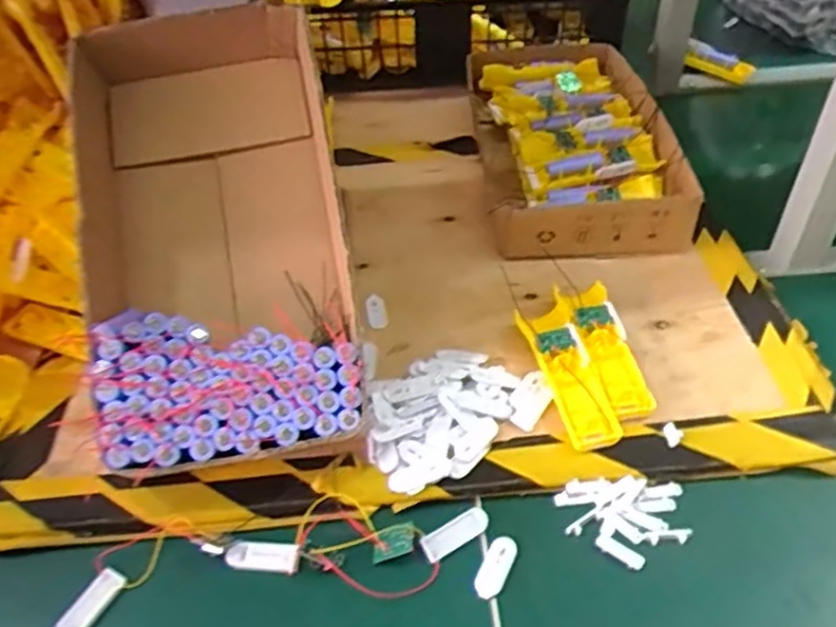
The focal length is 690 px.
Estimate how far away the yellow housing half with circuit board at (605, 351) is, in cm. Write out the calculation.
Edges: (580, 293), (645, 416)
True size ~ 13.4 cm
Apparent size = sqrt((645 - 580)**2 + (416 - 293)**2) = 139 px
Distance = focal length * true size / apparent size = 690 * 13.4 / 139 = 66.5 cm
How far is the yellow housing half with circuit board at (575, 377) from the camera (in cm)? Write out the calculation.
Edges: (542, 316), (602, 447)
True size ~ 13.4 cm
Apparent size = sqrt((602 - 542)**2 + (447 - 316)**2) = 144 px
Distance = focal length * true size / apparent size = 690 * 13.4 / 144 = 64.2 cm
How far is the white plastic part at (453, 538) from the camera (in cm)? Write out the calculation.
Edges: (424, 552), (488, 515)
True size ~ 6.0 cm
Apparent size = sqrt((488 - 424)**2 + (552 - 515)**2) = 74 px
Distance = focal length * true size / apparent size = 690 * 6.0 / 74 = 55.9 cm
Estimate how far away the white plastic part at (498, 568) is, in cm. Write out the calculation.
Edges: (509, 536), (481, 598)
True size ~ 5.3 cm
Apparent size = sqrt((509 - 481)**2 + (598 - 536)**2) = 68 px
Distance = focal length * true size / apparent size = 690 * 5.3 / 68 = 53.8 cm
